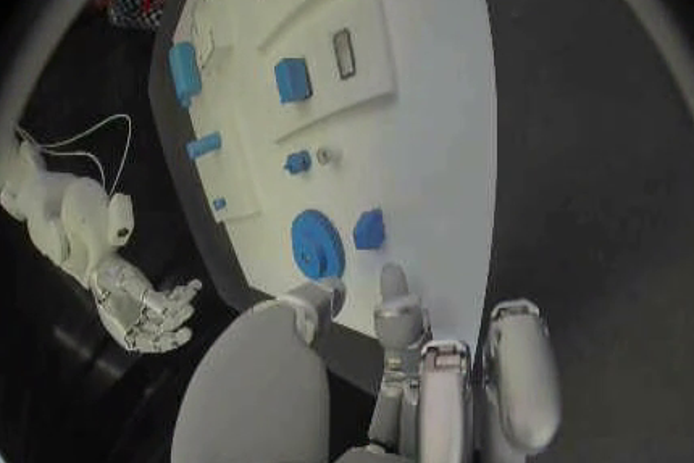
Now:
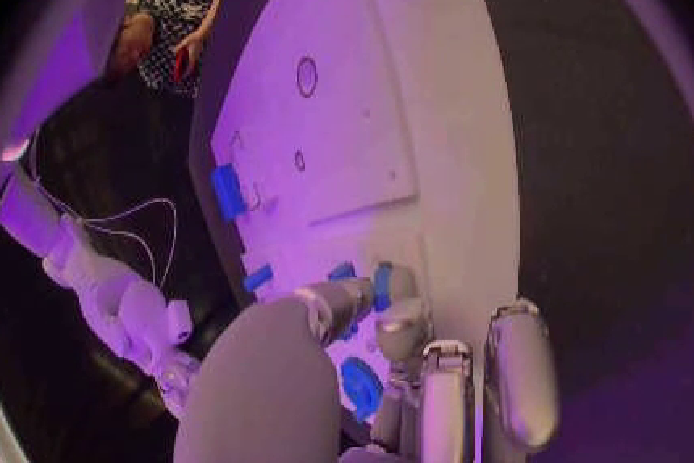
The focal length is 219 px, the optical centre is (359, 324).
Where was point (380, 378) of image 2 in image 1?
[335, 225]
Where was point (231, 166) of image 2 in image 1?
[190, 44]
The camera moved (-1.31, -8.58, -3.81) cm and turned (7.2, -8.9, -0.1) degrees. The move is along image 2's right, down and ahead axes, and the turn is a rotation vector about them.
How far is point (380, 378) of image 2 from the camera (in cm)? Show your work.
Match in image 1: (335, 225)
Lens distortion: too large to triangulate
Depth ≈ 21.8 cm
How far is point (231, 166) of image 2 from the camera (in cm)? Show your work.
Match in image 1: (190, 44)
Lens distortion: too large to triangulate
Depth ≈ 22.2 cm
